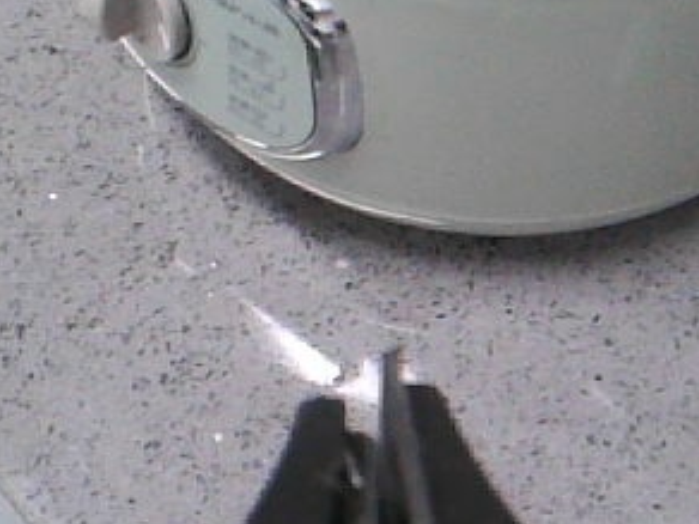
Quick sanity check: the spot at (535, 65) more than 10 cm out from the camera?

Yes.

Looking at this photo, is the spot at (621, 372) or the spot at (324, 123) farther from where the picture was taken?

The spot at (621, 372).

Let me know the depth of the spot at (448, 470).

About 9.7 cm.

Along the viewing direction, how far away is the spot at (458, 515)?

About 9.0 cm.

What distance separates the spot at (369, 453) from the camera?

About 10.4 cm.

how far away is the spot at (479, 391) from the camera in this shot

About 33.4 cm.

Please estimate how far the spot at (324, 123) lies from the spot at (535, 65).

About 5.4 cm.

